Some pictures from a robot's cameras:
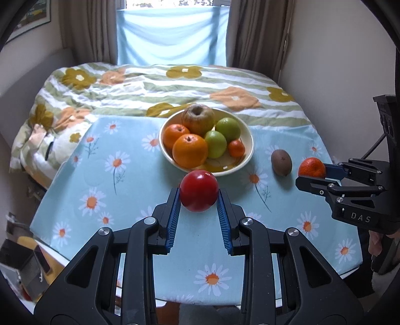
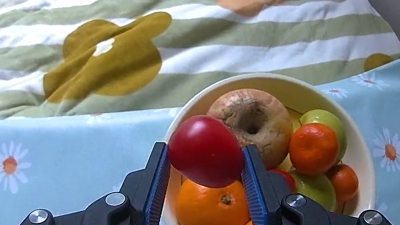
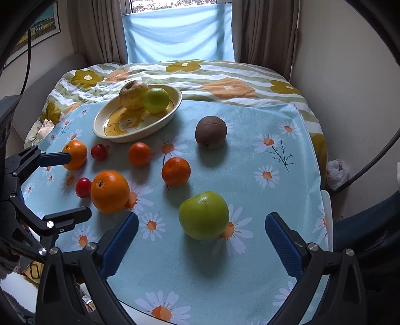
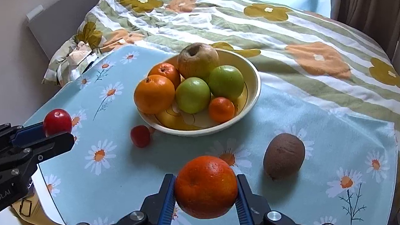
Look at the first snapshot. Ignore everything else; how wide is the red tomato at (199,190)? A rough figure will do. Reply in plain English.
A gripper closing on the red tomato at (199,190) needs an opening of about 1 inch.

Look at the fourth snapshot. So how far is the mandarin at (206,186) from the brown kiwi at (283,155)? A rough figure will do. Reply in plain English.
The distance of the mandarin at (206,186) from the brown kiwi at (283,155) is about 5 inches.

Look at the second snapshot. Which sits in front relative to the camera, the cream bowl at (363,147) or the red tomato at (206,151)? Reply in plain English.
Of the cream bowl at (363,147) and the red tomato at (206,151), the lower depth value goes to the red tomato.

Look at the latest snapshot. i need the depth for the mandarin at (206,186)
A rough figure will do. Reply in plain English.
The image puts the mandarin at (206,186) at a depth of 4 inches.

